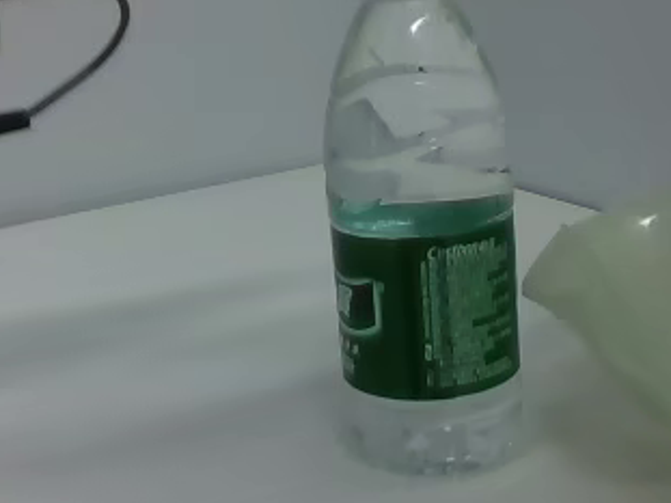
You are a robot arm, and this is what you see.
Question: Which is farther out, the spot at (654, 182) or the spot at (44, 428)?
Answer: Of the two, the spot at (654, 182) and the spot at (44, 428), the farther is the spot at (654, 182).

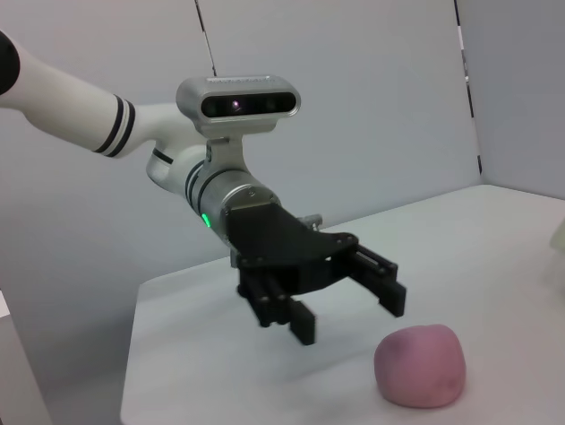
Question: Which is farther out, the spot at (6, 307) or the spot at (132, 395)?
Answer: Of the two, the spot at (6, 307) and the spot at (132, 395), the farther is the spot at (6, 307).

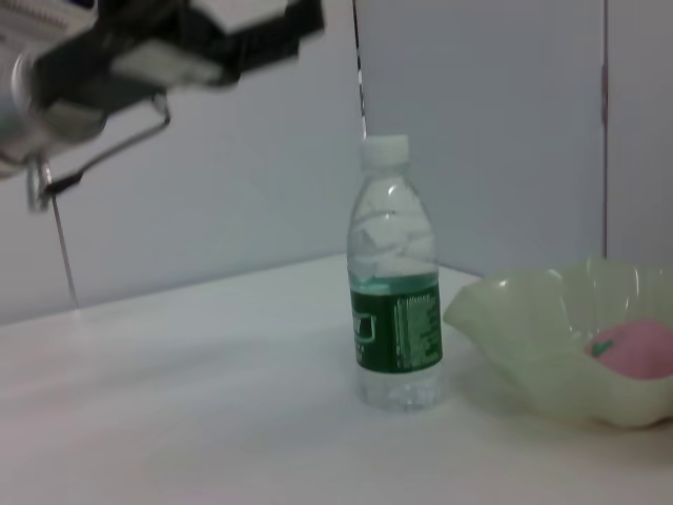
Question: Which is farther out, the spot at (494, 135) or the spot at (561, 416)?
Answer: Of the two, the spot at (494, 135) and the spot at (561, 416), the farther is the spot at (494, 135).

